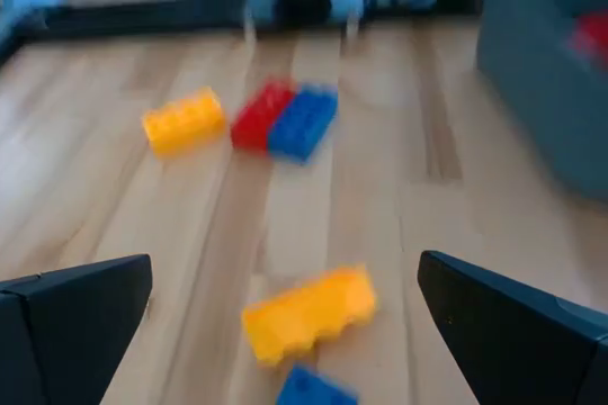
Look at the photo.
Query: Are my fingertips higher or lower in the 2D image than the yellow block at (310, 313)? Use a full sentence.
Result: In the 2D image, the fingertips appear higher than the yellow block at (310, 313).
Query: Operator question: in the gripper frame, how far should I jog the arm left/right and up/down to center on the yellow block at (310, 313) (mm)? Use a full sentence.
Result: In the gripper frame, pointing the fingers straight at the yellow block at (310, 313) calls for a shift of 19 millimetres right and 56 millimetres down.
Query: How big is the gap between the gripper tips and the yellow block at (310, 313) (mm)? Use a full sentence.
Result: The gap from the gripper tips to the yellow block at (310, 313) is around 80 millimetres.
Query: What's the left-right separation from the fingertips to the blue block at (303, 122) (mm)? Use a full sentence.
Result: Centering the tool tip on the blue block at (303, 122) calls for a sideways translation of 28 millimetres right.
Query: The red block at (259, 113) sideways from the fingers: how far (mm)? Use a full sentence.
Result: The lateral move that lines the hand up with the red block at (259, 113) is 4 millimetres left.
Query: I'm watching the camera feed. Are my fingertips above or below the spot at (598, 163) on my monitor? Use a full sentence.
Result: In the image, the fingertips are below the spot at (598, 163).
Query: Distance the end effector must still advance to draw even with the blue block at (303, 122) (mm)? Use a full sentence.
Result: To be level with the blue block at (303, 122), the gripper must still advance 180 millimetres.
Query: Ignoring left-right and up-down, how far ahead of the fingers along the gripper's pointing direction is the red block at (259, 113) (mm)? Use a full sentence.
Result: The axial distance from the jaws to the red block at (259, 113) is 195 millimetres.
